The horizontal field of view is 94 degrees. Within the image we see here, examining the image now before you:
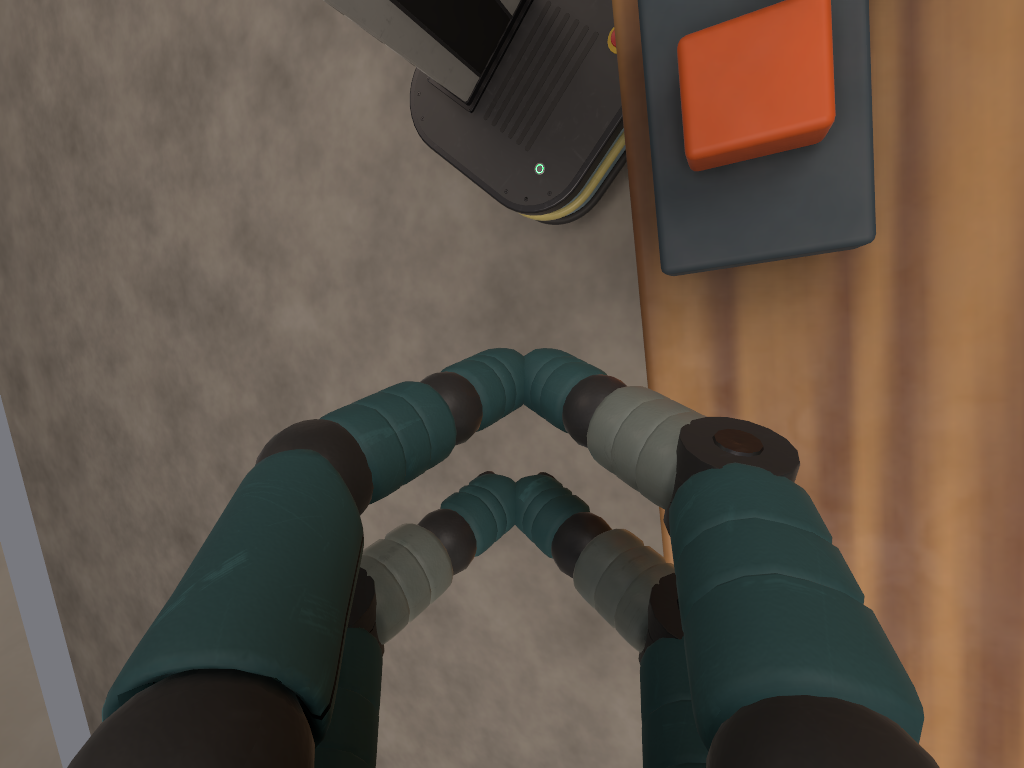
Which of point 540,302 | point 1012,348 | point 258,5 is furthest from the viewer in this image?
point 258,5

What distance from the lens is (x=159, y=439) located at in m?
2.006

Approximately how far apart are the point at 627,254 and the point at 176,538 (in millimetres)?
2197

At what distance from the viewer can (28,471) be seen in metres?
2.555

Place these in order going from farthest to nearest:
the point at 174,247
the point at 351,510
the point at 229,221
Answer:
1. the point at 174,247
2. the point at 229,221
3. the point at 351,510

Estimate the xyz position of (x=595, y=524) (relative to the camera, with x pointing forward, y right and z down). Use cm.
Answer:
(11.4, 2.0, 3.3)

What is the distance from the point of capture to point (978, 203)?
0.223 m

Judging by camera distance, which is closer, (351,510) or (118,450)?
(351,510)

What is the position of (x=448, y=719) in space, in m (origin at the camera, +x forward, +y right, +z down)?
(1.591, -0.210, 1.111)

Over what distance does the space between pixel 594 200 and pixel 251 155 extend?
1.177m

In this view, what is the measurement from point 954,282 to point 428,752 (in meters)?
2.005

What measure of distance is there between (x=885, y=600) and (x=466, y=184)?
1212 mm

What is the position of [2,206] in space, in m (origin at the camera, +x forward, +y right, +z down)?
(2.212, -2.345, -0.817)

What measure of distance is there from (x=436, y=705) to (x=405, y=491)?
747 mm

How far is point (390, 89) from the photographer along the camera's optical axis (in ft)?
4.230

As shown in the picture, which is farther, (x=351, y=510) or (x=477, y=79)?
(x=477, y=79)

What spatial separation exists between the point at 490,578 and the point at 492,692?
1.276 feet

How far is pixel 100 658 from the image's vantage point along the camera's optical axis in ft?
8.445

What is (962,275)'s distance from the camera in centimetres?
23.0

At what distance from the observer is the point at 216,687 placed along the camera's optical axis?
0.134 ft

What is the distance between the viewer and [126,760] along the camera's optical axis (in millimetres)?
36

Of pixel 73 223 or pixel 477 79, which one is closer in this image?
pixel 477 79

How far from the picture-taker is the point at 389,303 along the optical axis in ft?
4.619
